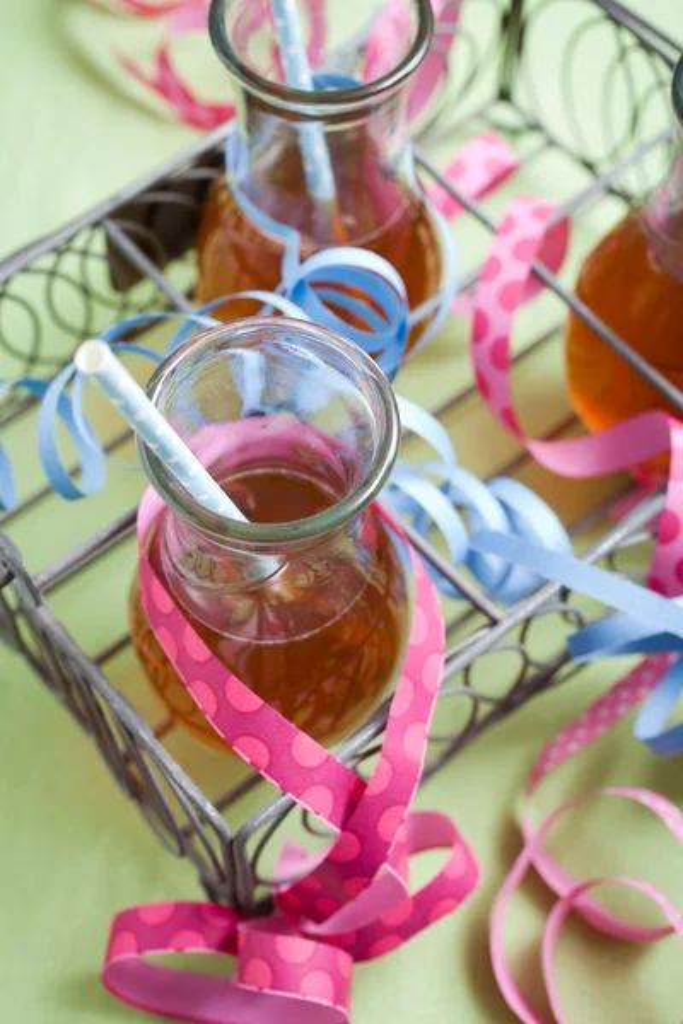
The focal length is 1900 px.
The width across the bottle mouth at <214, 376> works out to six centimetres.
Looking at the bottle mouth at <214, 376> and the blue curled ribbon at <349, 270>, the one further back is the blue curled ribbon.
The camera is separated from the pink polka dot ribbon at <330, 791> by forty-nine centimetres.
